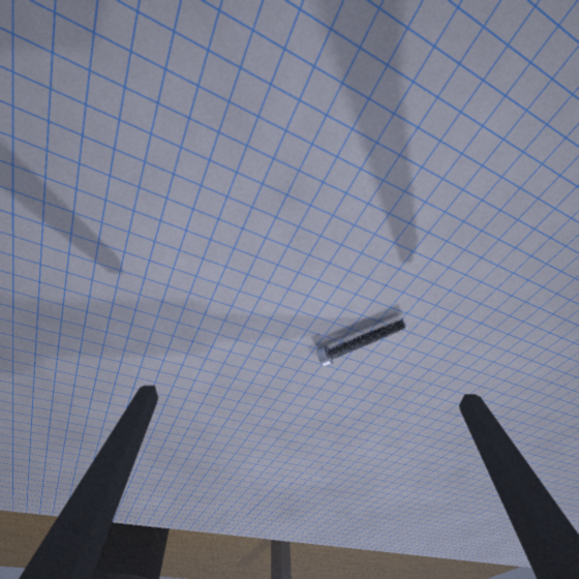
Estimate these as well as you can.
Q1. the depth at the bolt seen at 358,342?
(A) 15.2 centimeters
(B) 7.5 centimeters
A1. A

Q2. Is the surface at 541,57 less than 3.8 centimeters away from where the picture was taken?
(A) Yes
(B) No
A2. B

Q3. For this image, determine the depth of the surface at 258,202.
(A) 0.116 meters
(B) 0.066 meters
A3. A

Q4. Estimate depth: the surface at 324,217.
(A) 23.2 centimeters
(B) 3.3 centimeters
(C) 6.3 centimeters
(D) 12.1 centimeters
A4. D

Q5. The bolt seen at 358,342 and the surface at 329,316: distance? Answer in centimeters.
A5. 1.8 centimeters

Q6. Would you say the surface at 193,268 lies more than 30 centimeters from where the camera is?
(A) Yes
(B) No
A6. B

